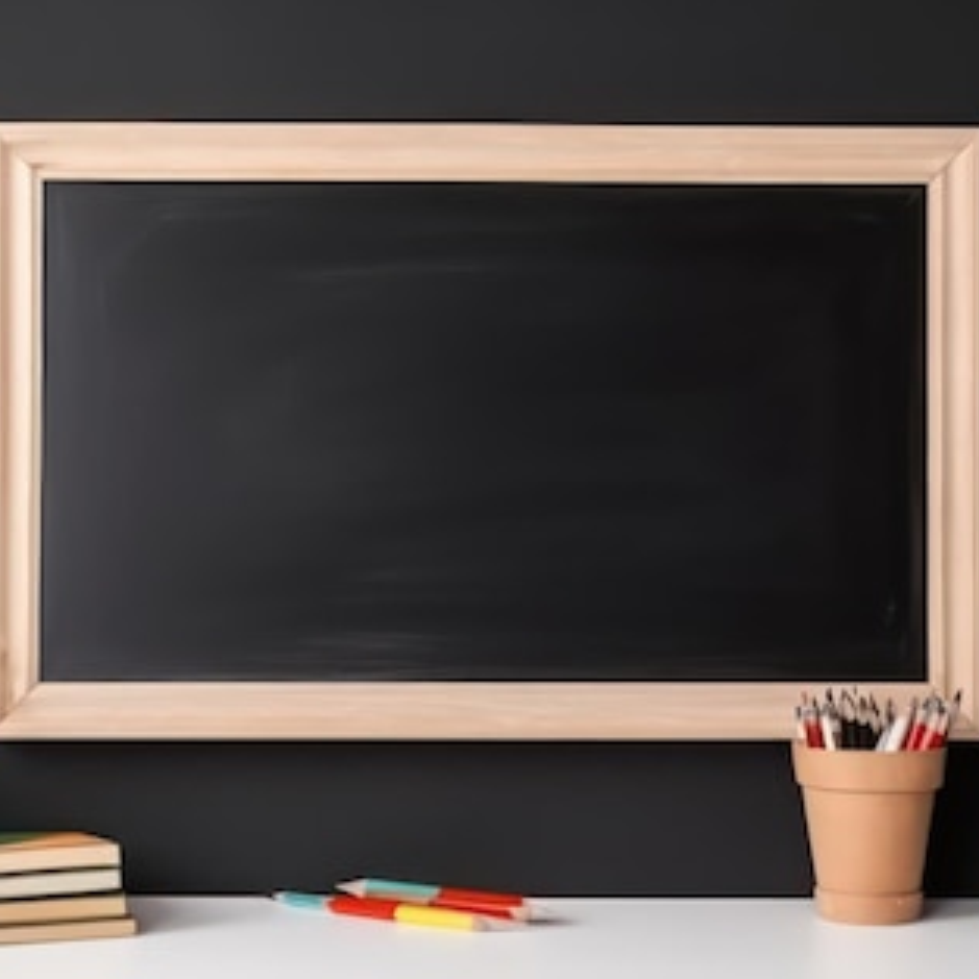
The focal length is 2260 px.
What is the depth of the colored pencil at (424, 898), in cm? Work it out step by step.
Edge pixels: (338, 883), (533, 910)
Physical size across the line of sight ≈ 18.8 cm
Apparent size = √((533 − 338)² + (910 − 883)²) = 197 px
Depth = focal length × physical size / apparent size = 2260 × 18.8 / 197 = 215.7 cm
